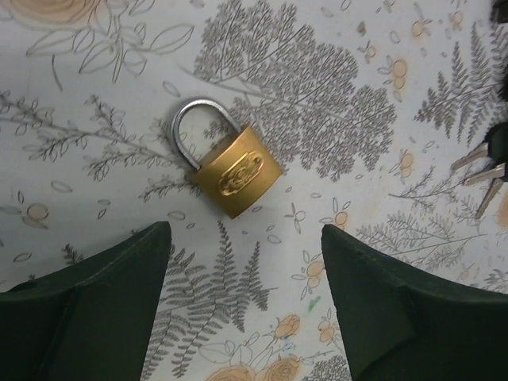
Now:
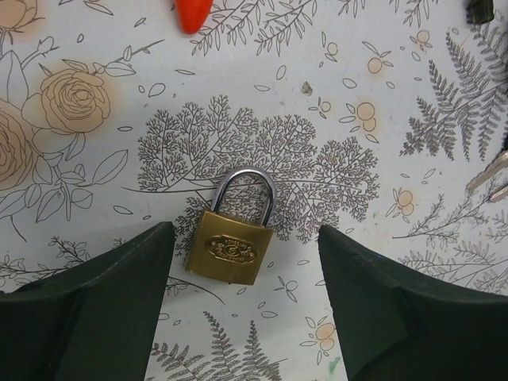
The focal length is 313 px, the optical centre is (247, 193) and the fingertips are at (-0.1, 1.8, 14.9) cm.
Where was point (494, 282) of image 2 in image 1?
[448, 257]
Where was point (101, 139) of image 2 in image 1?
[171, 4]
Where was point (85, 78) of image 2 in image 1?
out of view
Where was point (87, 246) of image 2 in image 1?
[126, 116]
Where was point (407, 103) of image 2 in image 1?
[431, 74]
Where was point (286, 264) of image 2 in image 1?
[301, 193]
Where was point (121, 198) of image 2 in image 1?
[174, 76]
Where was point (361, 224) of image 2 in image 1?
[369, 173]
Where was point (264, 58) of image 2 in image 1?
out of view
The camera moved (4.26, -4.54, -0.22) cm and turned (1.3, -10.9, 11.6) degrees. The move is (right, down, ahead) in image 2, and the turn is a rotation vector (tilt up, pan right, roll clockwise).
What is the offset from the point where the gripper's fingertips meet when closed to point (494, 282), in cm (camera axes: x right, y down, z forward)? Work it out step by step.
Same point in image 1: (448, 257)
Lens distortion: small
With the camera's turn undone = (448, 257) rotated by (-1.3, 10.9, -11.6) degrees = (558, 220)
Shift in x = 558 − 494 = 64 px
Pixels from centre = 558 − 247 = 311 px
Depth = (focal length × move right − pixels from centre × move ahead) ÷ shift = (313 × 4.26 − 311 × (-0.22)) ÷ 64 = (1333.38 − (-68.42)) ÷ 64 = 1401.8 ÷ 64 = 21.9 cm
Right of the camera ≈ 17.6 cm
Down from the camera ≈ 6.4 cm
From the fingertips = (right, down, depth) − fingertips = (17.6, 6.4, 21.9) − (-0.1, 1.8, 14.9) = (17.7, 4.6, 7.0) cm
Between the fingers? no
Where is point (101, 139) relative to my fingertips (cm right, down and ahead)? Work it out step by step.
Same point in image 1: (171, 4)
Lens distortion: small
With the camera's turn undone = (171, 4) rotated by (-1.3, 10.9, -11.6) degrees = (199, 33)
Shift in y = 33 − 139 = -106 px
Pixels from centre = 33 − 193 = -160 px
Depth = (focal length × move down − pixels from centre × move ahead) ÷ shift = (313 × (-4.54) − (-160) × (-0.22)) ÷ (-106) = (-1421.02 − 35.2) ÷ (-106) = -1456.22 ÷ (-106) = 13.7 cm
Right of the camera = (x − centre x) × depth ÷ focal length = (101 − 247) × 13.7 ÷ 313 = -6.4 cm
Down from the camera = (y − centre y) × depth ÷ focal length = (139 − 193) × 13.7 ÷ 313 = -2.4 cm
From the fingertips = (right, down, depth) − fingertips = (-6.4, -2.4, 13.7) − (-0.1, 1.8, 14.9) = (-6.3, -4.2, -1.2) cm
Between the fingers? no
